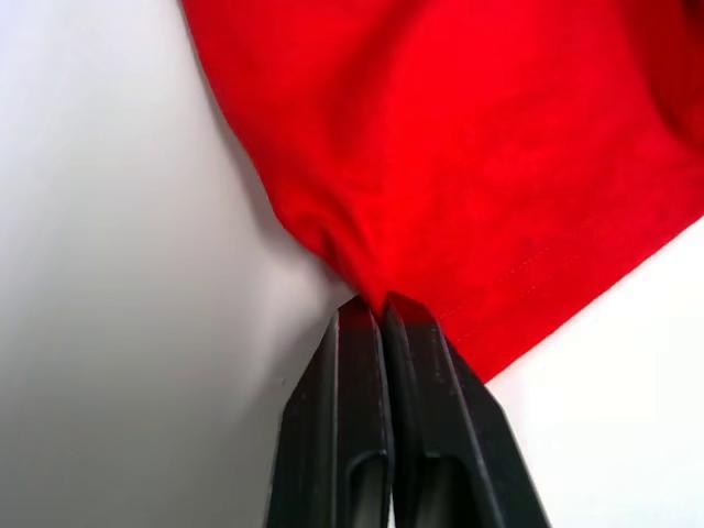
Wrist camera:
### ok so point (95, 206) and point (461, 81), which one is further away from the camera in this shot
point (461, 81)

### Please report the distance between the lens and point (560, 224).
about 114 mm

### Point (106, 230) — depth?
about 93 mm

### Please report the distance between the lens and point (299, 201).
about 91 mm

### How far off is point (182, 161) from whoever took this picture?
about 99 mm

